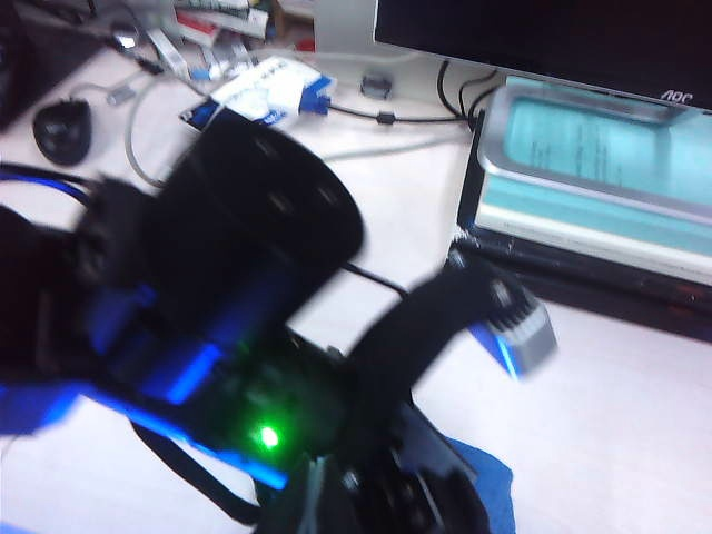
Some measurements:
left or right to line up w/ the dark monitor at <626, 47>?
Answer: With respect to the fingers, the dark monitor at <626, 47> is located on the right.
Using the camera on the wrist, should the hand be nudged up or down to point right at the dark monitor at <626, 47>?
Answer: In the camera picture, the vertical way to aim at the dark monitor at <626, 47> is up.
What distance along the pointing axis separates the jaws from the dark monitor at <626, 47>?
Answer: The along-axis distance from the fingertips to the dark monitor at <626, 47> works out to 391 mm.
